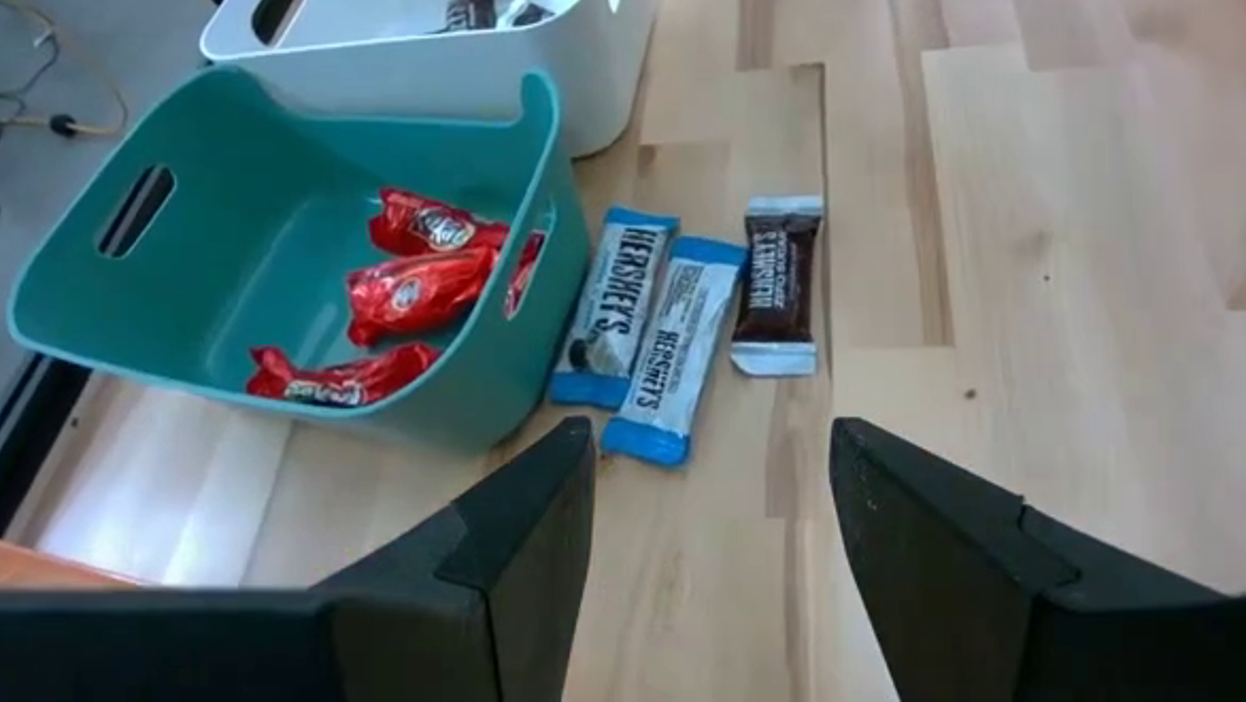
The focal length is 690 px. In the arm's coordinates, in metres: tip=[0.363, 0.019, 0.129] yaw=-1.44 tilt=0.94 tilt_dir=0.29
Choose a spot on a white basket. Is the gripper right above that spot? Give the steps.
White basket: at (356, 60)
Spot straight below the gripper: (778, 608)
Offset right in the image: about -0.149 m
Offset up in the image: about 0.207 m
Image right, in the arm's axes = (cos(yaw), sin(yaw)) = (cos(-1.44), sin(-1.44)) = (0.130, -0.991)
Image up, in the arm's axes = (-sin(yaw), cos(yaw)) = (0.991, 0.130)
Move = offset right * image right + offset up * image up = -0.149 * (0.130, -0.991) + 0.207 * (0.991, 0.130) = (0.186, 0.175) m
Goal = tip + move = (0.363, 0.019) + (0.186, 0.175) = (0.549, 0.194) m
Distance to move = sqrt(0.186^2 + 0.175^2) = 0.255 m
Lined up (within 0.02 m)? 0.255 >= 0.02, so no
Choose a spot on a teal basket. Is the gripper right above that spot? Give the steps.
Teal basket: at (186, 283)
Spot straight below the gripper: (778, 608)
Offset right in the image: about -0.253 m
Offset up in the image: about 0.144 m
Image right, in the arm's axes = (cos(yaw), sin(yaw)) = (cos(-1.44), sin(-1.44)) = (0.130, -0.991)
Image up, in the arm's axes = (-sin(yaw), cos(yaw)) = (0.991, 0.130)
Move = offset right * image right + offset up * image up = -0.253 * (0.130, -0.991) + 0.144 * (0.991, 0.130) = (0.110, 0.269) m
Goal = tip + move = (0.363, 0.019) + (0.110, 0.269) = (0.473, 0.288) m
Distance to move = sqrt(0.110^2 + 0.269^2) = 0.291 m
Lined up (within 0.02 m)? 0.291 >= 0.02, so no
